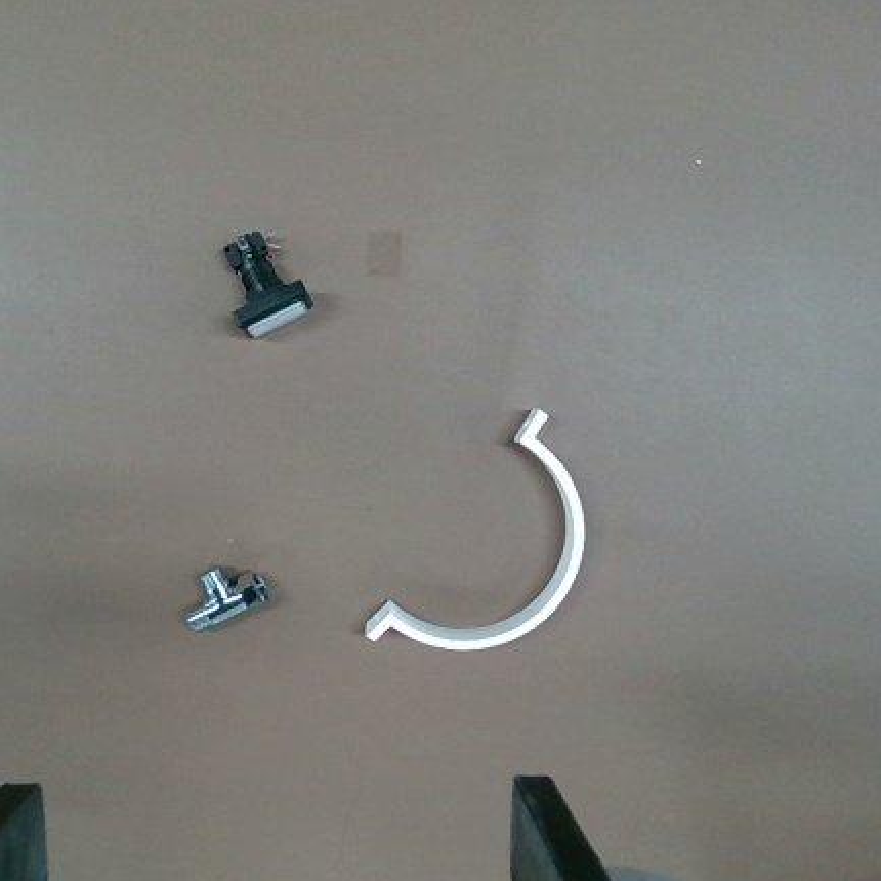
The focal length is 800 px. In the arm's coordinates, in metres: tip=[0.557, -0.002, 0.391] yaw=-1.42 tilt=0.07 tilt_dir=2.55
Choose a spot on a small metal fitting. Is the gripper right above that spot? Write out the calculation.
Small metal fitting: at (222, 599)
Going straight down, the gripper lands at: (345, 507)
Offset right in the image ≈ -0.085 m
Offset up in the image ≈ -0.060 m
Image right, in the arm's axes = (cos(yaw), sin(yaw)) = (cos(-1.42), sin(-1.42)) = (0.150, -0.989)
Image up, in the arm's axes = (-sin(yaw), cos(yaw)) = (0.989, 0.150)
Move = offset right * image right + offset up * image up = -0.085 * (0.150, -0.989) + (-0.060) * (0.989, 0.150) = (-0.072, 0.075) m
New position = tip + move = (0.557, -0.002) + (-0.072, 0.075) = (0.485, 0.073) m
Distance to move = sqrt((-0.072)^2 + 0.075^2) = 0.104 m
Lined up (within 0.02 m)? 0.104 >= 0.02, so no
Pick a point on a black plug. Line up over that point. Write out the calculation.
Black plug: at (265, 291)
Going straight down, the gripper lands at: (345, 507)
Offset right in the image ≈ -0.049 m
Offset up in the image ≈ 0.145 m
Image right, in the arm's axes = (cos(yaw), sin(yaw)) = (cos(-1.42), sin(-1.42)) = (0.150, -0.989)
Image up, in the arm's axes = (-sin(yaw), cos(yaw)) = (0.989, 0.150)
Move = offset right * image right + offset up * image up = -0.049 * (0.150, -0.989) + 0.145 * (0.989, 0.150) = (0.136, 0.070) m
New position = tip + move = (0.557, -0.002) + (0.136, 0.070) = (0.693, 0.068) m
Distance to move = sqrt(0.136^2 + 0.070^2) = 0.153 m
Lined up before the move (within 0.02 m)? 0.153 >= 0.02, so no
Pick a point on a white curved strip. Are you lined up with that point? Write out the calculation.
White curved strip: at (552, 595)
Going straight down, the gripper lands at: (345, 507)
Offset right in the image ≈ 0.141 m
Offset up in the image ≈ -0.061 m
Image right, in the arm's axes = (cos(yaw), sin(yaw)) = (cos(-1.42), sin(-1.42)) = (0.150, -0.989)
Image up, in the arm's axes = (-sin(yaw), cos(yaw)) = (0.989, 0.150)
Move = offset right * image right + offset up * image up = 0.141 * (0.150, -0.989) + (-0.061) * (0.989, 0.150) = (-0.039, -0.149) m
New position = tip + move = (0.557, -0.002) + (-0.039, -0.149) = (0.518, -0.151) m
Distance to move = sqrt((-0.039)^2 + (-0.149)^2) = 0.154 m
Lined up (within 0.02 m)? 0.154 >= 0.02, so no
